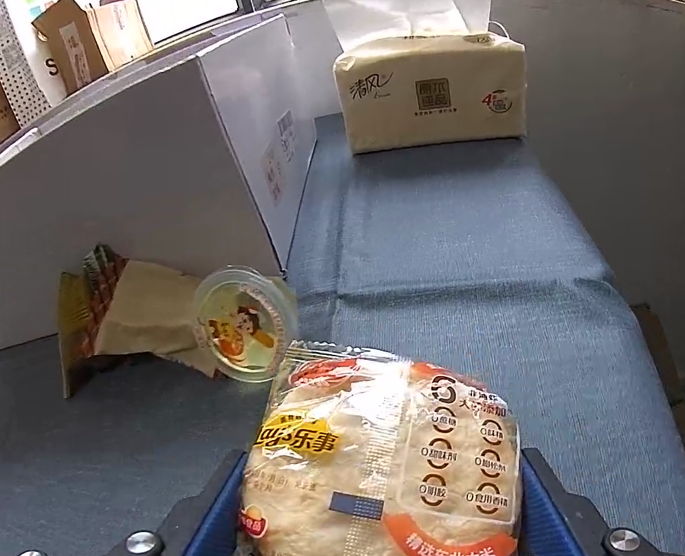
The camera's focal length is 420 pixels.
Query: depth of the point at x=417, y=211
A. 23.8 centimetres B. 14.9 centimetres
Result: A
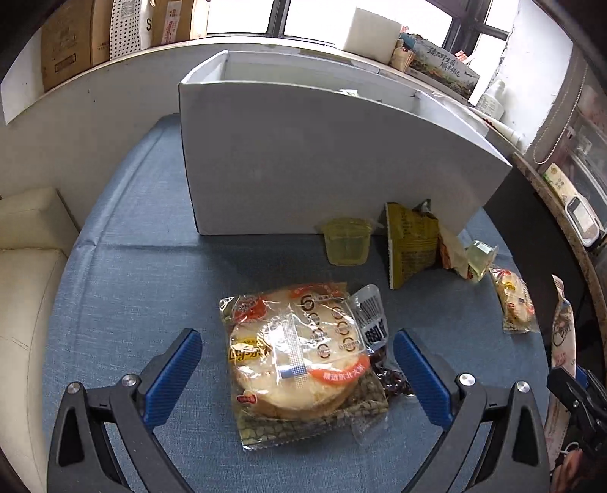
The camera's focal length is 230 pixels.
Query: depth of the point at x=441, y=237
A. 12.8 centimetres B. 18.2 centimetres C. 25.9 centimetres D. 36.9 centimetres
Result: B
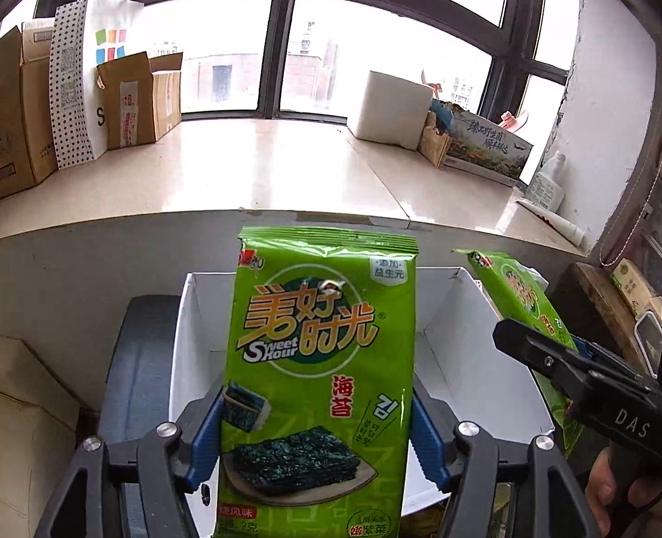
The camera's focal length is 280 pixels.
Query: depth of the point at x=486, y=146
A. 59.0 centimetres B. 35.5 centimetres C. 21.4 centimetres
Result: A
